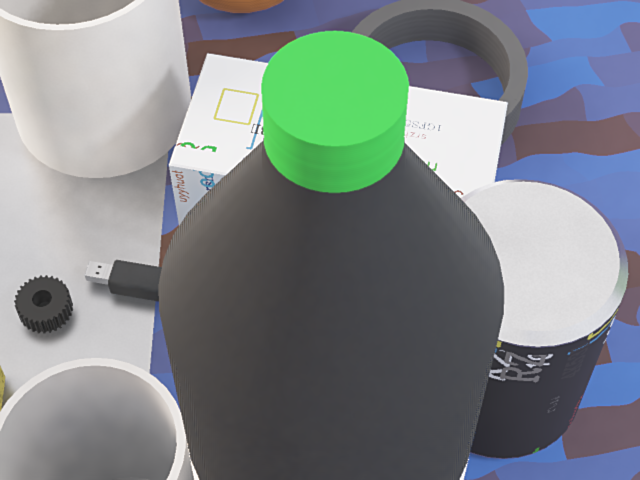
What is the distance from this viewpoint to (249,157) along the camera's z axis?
28.9 centimetres

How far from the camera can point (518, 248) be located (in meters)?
0.473

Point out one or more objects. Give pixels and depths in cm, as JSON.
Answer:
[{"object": "gear", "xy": [47, 313], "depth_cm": 57.1}, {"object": "bottle", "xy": [331, 289], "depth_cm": 27.6}]

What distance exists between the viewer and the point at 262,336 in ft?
0.942

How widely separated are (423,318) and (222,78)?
297 mm

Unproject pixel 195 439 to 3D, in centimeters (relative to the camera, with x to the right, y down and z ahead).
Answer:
(-3.4, 5.4, 34.3)

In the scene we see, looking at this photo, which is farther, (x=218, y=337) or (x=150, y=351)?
(x=150, y=351)

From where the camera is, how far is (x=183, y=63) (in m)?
0.615

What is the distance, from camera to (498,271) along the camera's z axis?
32.1cm

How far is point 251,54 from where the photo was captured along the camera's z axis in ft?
2.196

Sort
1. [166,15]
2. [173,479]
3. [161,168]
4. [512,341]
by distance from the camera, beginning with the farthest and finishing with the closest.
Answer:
[161,168] → [166,15] → [512,341] → [173,479]

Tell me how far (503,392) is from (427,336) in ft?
0.675

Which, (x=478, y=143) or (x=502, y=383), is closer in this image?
(x=502, y=383)

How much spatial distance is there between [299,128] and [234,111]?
30.7cm

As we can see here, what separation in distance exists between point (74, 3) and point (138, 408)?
25.6 cm

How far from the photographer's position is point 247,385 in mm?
295

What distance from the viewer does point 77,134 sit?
596mm

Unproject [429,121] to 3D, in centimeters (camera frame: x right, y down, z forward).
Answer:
(4.8, -5.2, 55.0)
